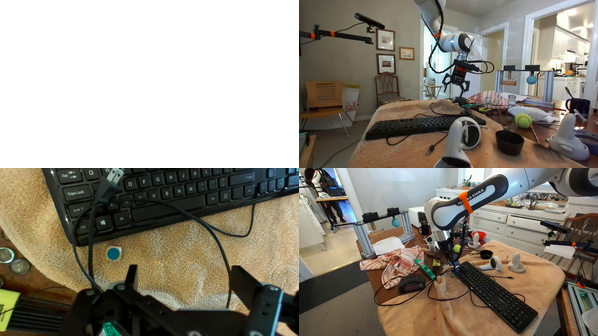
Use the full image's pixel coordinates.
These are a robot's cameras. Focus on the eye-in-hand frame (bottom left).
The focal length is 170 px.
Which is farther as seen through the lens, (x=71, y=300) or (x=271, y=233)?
(x=271, y=233)

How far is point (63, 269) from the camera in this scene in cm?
21.1

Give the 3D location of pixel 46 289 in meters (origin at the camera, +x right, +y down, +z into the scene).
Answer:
(-0.137, 0.049, 0.226)

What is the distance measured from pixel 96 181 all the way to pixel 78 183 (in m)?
0.02

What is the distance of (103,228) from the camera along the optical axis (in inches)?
8.43

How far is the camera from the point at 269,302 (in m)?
0.09

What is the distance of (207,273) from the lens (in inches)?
11.48

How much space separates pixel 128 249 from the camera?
0.24 meters

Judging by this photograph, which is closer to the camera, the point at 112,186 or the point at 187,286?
the point at 112,186

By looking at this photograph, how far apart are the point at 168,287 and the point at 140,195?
5.70 inches

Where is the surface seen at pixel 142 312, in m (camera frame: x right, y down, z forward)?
(-0.004, 0.031, 0.087)

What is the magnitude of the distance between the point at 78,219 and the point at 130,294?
13.5 cm

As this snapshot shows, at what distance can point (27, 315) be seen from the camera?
20.5 cm

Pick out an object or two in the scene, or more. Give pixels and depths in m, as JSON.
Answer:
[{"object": "towel", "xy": [177, 261], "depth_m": 0.269}]

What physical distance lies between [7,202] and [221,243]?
0.30m

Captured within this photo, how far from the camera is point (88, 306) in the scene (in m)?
0.09

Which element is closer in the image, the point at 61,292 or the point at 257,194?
the point at 61,292

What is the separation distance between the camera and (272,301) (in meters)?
0.09
